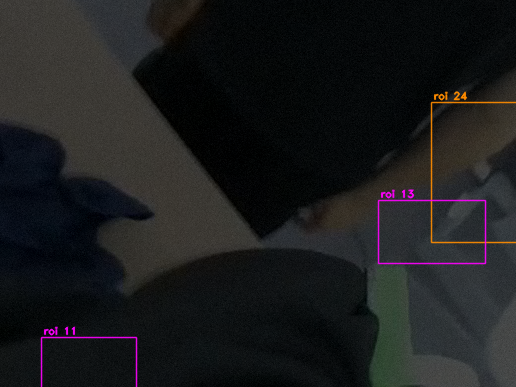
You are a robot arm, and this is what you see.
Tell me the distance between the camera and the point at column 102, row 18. 1.88 metres
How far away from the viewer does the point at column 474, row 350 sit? 2.03 metres
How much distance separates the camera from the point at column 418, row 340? 1.97 metres
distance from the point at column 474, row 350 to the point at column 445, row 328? 0.13 metres
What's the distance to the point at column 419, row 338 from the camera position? 1.97 metres
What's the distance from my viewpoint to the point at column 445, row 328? 2.01 metres
